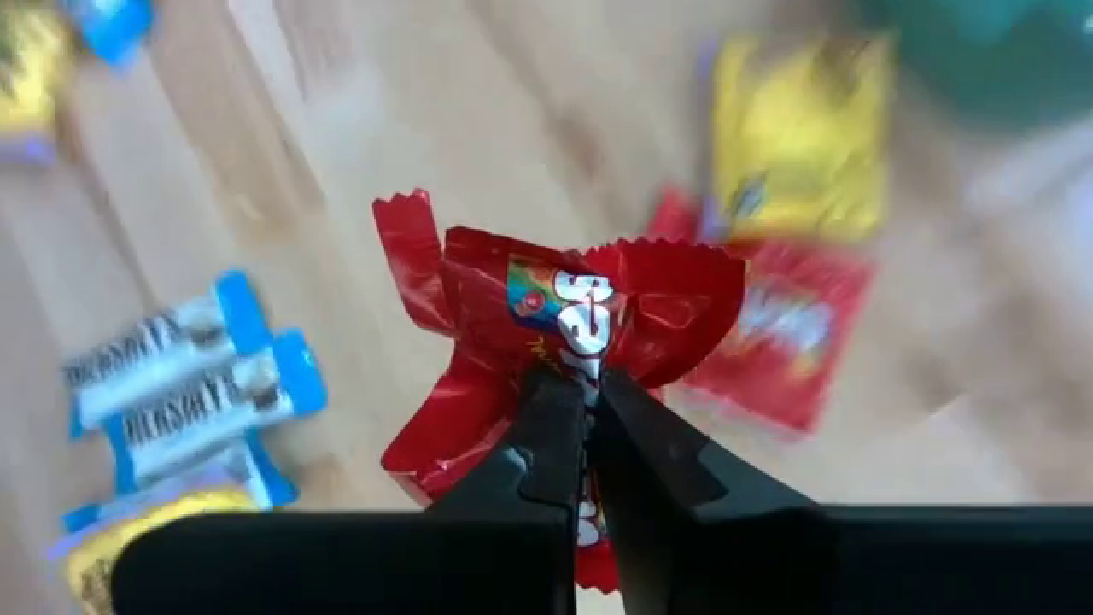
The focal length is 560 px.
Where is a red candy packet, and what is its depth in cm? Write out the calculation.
Position in the image: (769, 369)
Endpoints: (742, 408), (804, 243)
Apparent size = sqrt((804 - 742)^2 + (408 - 243)^2) = 176 px
Actual size: about 6.7 cm
Distance from the camera = focal length * actual size / apparent size = 560 * 6.7 / 176 = 21.3 cm
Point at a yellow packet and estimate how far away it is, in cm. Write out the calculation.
Position in the image: (798, 99)
Endpoints: (801, 46), (801, 234)
Apparent size = 234 - 46 = 188 px
Actual size: about 7.0 cm
Distance from the camera = focal length * actual size / apparent size = 560 * 7.0 / 188 = 20.9 cm
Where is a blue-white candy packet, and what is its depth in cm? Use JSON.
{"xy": [241, 462], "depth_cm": 21.5}
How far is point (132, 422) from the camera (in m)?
0.223
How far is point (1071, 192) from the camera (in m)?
0.208
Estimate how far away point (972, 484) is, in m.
0.201
